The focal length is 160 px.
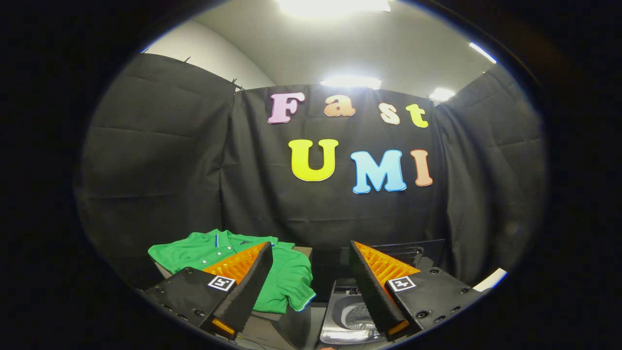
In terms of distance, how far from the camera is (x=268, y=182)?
100.9cm

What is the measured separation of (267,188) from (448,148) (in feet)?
4.769

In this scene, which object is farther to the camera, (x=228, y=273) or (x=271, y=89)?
(x=271, y=89)

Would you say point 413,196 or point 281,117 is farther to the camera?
point 281,117

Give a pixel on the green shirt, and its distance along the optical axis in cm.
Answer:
[287, 274], 27.8 cm

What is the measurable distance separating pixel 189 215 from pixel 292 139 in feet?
2.886

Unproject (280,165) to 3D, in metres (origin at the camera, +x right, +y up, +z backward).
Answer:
(-0.232, 0.129, -1.038)

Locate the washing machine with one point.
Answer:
(347, 316)

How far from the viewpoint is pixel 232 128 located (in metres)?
0.960

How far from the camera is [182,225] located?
613mm

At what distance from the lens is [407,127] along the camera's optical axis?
104.6 cm

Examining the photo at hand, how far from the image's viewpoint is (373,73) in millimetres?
2033

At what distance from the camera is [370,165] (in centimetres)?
100.2

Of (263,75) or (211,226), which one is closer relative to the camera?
(211,226)

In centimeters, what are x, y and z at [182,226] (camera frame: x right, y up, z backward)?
(-72.1, -27.8, -61.1)

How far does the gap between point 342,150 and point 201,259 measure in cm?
101.9

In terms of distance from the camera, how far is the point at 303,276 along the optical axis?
285 millimetres

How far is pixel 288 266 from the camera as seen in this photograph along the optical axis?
0.312m

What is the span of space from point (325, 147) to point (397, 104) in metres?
0.820
